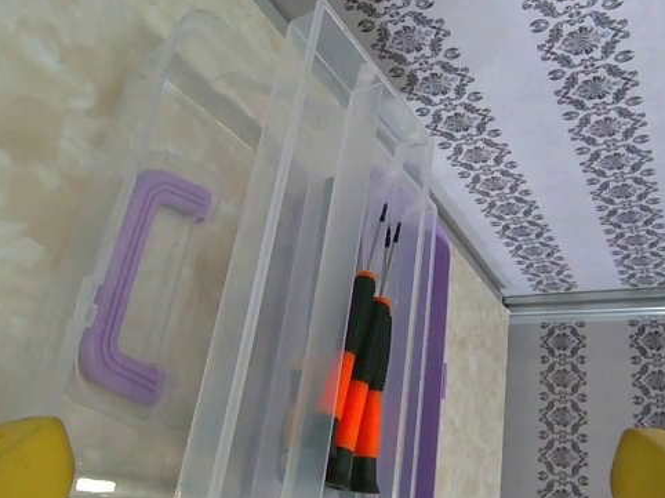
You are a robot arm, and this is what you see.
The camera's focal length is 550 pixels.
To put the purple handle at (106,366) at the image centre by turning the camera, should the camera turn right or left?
left
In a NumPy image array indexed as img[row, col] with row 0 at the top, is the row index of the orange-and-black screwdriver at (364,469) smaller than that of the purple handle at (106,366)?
no
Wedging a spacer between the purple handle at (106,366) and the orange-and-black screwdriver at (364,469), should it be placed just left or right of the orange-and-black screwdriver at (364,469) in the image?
left
